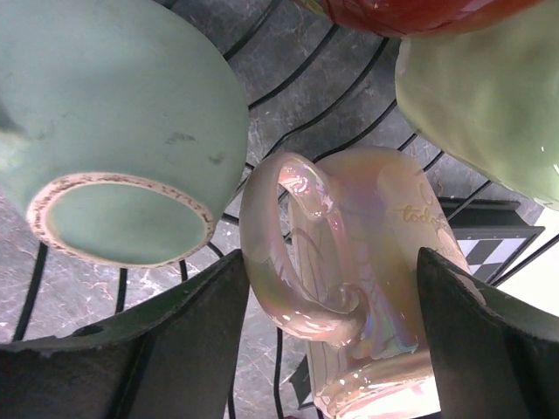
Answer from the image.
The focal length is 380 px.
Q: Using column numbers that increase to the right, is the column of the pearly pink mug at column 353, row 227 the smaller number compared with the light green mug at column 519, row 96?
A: Yes.
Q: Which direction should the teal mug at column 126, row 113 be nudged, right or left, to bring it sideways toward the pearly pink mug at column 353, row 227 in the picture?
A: Right.
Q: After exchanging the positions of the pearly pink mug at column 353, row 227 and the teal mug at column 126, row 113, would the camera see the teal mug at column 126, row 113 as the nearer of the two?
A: No.
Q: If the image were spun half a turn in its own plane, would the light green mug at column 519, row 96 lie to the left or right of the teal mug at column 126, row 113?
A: Left.
